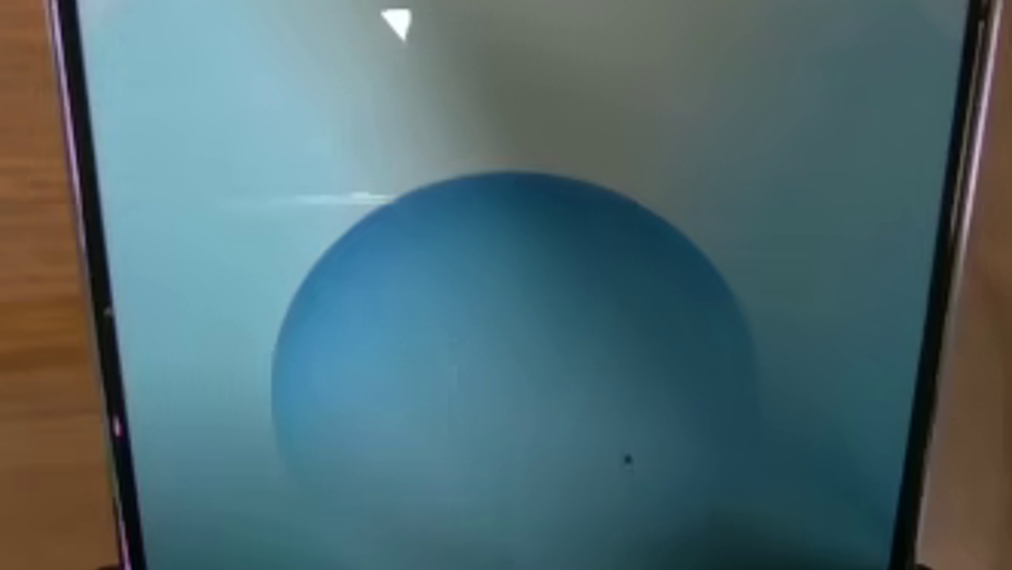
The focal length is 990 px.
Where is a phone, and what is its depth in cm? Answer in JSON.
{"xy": [525, 71], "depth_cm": 7.7}
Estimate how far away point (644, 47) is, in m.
0.076
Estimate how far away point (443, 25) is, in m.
0.076
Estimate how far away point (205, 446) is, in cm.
8.5
